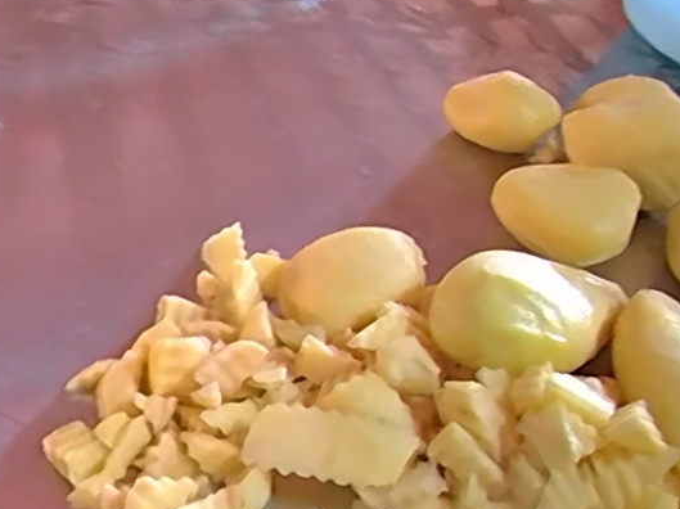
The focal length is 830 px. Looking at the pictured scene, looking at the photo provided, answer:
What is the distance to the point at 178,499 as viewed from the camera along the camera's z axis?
1.056 ft

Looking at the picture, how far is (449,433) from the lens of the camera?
0.34 metres

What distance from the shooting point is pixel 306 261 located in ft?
1.38

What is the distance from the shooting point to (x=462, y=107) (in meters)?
0.54

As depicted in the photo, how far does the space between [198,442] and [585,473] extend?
16.0cm

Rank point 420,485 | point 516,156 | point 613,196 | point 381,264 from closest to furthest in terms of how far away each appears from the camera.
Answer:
point 420,485
point 381,264
point 613,196
point 516,156

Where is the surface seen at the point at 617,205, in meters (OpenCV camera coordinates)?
(0.152, -0.027, 0.450)

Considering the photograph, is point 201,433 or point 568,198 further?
point 568,198

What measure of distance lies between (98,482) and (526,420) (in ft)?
0.57

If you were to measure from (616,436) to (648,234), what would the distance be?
206mm

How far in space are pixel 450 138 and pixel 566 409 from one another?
269mm

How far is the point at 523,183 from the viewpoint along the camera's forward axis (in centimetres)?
46.5

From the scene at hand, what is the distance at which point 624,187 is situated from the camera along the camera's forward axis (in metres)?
0.46

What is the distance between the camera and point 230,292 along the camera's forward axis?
1.387 feet

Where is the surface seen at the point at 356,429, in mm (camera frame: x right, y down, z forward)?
(7, 73, 343)

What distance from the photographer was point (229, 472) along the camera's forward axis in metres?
0.34

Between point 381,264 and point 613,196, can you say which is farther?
point 613,196

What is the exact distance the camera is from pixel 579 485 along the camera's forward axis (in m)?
0.33

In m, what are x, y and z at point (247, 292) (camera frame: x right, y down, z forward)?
(-0.046, 0.019, 0.407)

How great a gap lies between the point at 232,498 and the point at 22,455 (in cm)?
9.6

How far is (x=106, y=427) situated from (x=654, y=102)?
350 millimetres

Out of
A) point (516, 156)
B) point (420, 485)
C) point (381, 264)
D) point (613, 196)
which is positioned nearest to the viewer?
point (420, 485)

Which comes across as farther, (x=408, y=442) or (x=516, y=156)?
(x=516, y=156)
